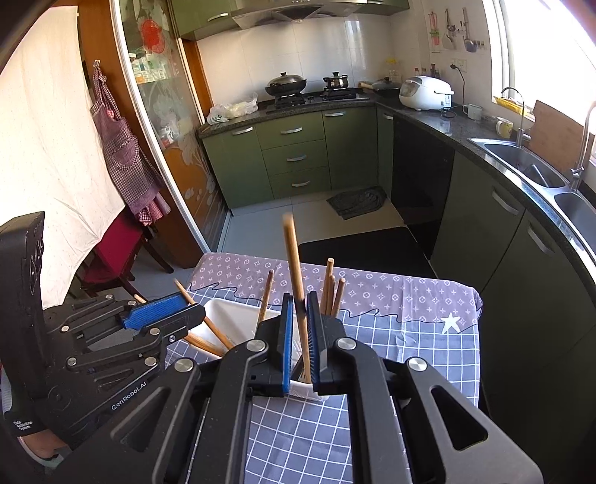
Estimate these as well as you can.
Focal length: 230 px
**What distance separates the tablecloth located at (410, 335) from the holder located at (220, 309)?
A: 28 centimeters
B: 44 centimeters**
A

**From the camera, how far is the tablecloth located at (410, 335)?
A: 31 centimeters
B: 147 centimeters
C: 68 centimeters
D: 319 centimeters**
A

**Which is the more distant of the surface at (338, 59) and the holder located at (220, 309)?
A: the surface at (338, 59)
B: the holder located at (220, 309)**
A

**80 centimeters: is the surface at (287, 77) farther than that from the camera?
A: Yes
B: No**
A

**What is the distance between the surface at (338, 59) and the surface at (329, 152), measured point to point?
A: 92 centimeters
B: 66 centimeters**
A

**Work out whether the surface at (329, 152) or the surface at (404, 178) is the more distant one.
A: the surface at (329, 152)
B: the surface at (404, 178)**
A

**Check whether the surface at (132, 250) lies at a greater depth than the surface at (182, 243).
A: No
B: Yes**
A

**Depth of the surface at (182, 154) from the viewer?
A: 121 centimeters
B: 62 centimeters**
A

